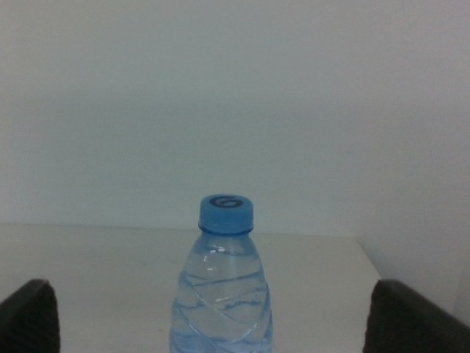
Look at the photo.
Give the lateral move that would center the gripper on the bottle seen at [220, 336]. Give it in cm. right 1.3
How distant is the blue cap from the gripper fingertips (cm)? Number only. 18.1
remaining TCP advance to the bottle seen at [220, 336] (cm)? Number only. 14.8
